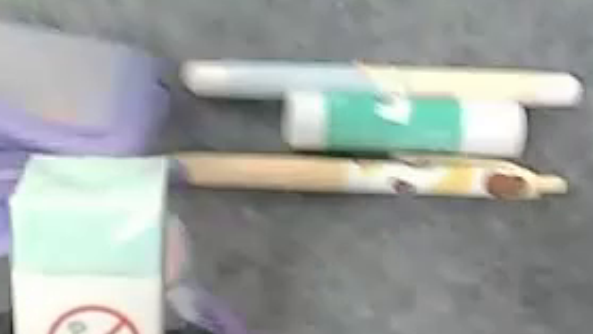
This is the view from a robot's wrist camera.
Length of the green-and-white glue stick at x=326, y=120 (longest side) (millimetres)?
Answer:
85 millimetres
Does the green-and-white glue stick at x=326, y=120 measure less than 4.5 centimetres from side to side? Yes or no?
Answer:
yes
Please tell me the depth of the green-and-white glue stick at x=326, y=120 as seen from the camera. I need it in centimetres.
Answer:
34.0 centimetres
